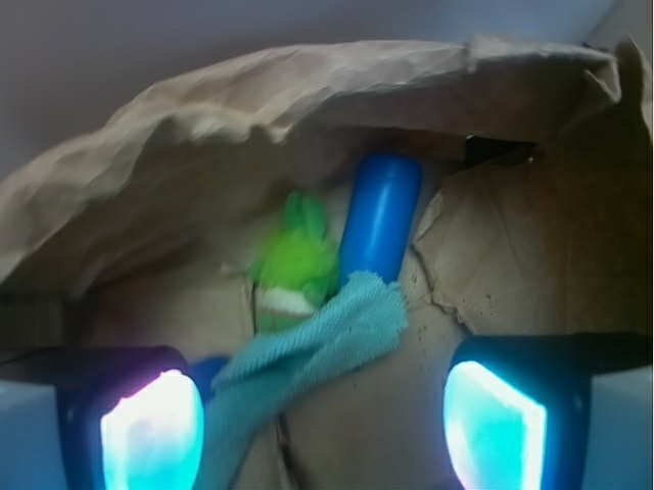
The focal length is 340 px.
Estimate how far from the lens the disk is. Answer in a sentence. I don't see any disk in this image.
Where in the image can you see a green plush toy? x=293, y=261
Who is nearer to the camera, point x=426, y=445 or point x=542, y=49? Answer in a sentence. The nearer one is point x=542, y=49.
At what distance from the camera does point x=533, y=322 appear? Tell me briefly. About 18.4 centimeters.
